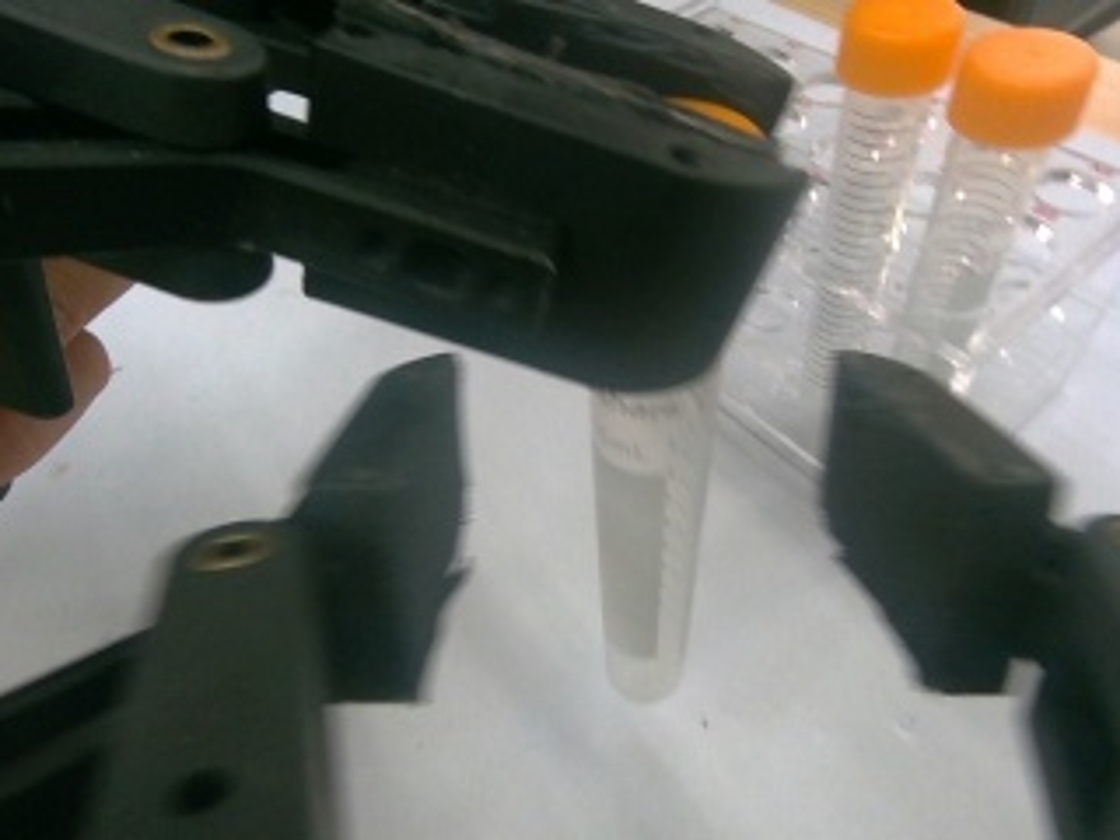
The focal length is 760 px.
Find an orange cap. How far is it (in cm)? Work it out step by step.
Pixel: (1027, 75)
Edge pixels: (959, 70), (1084, 105)
Apparent span = √((1084 − 959)² + (105 − 70)²) = 130 px
Actual span ≈ 2.0 cm
Depth = focal length × actual span / apparent span = 760 × 2.0 / 130 = 11.7 cm
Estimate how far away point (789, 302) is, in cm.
19.3
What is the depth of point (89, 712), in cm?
7.0
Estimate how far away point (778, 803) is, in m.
0.17
